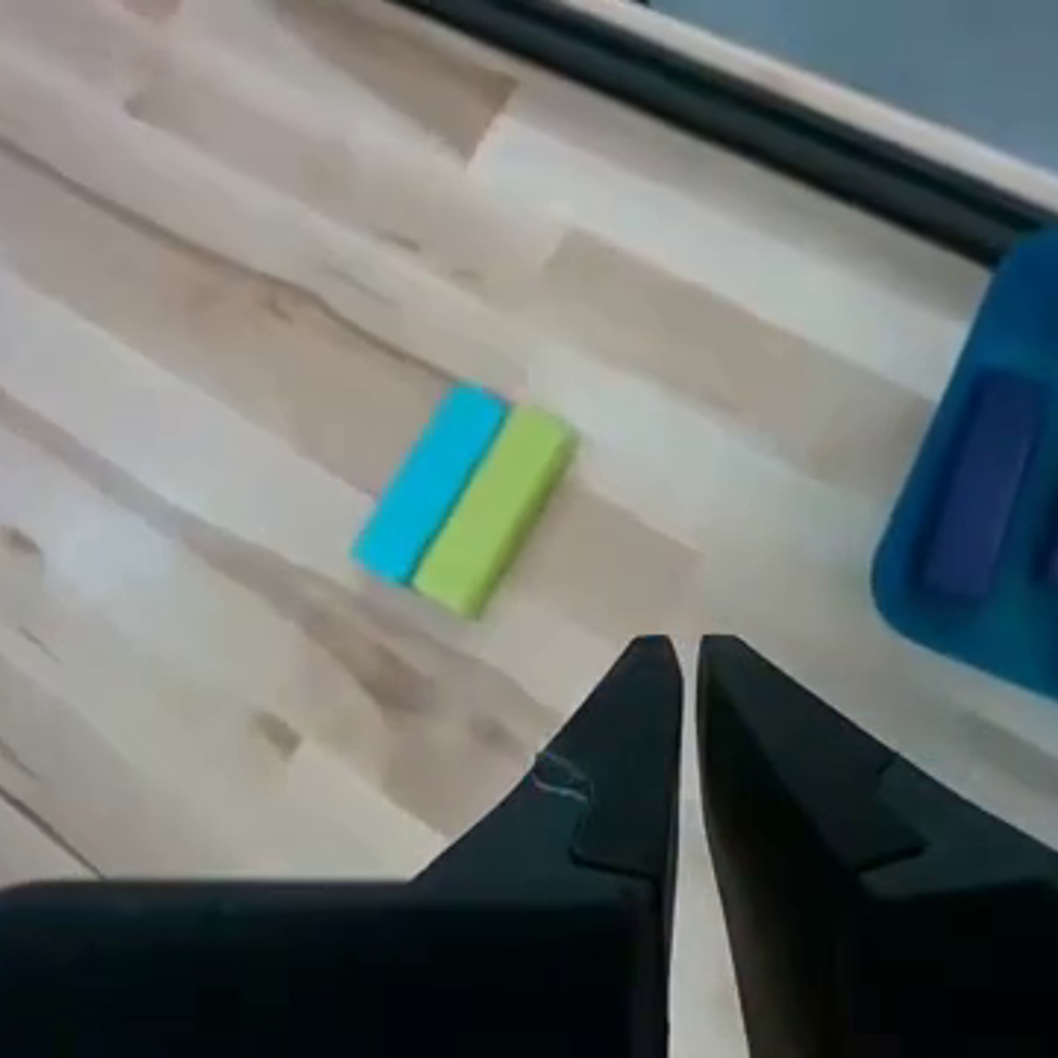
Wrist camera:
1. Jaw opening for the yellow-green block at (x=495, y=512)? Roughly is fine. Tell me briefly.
About 27 millimetres.
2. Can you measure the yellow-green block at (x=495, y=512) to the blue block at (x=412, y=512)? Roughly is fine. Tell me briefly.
Around 31 millimetres.
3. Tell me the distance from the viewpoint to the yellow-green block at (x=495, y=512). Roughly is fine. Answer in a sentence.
That's 342 millimetres.
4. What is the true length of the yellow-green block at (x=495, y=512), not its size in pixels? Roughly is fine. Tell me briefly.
77 millimetres end to end.
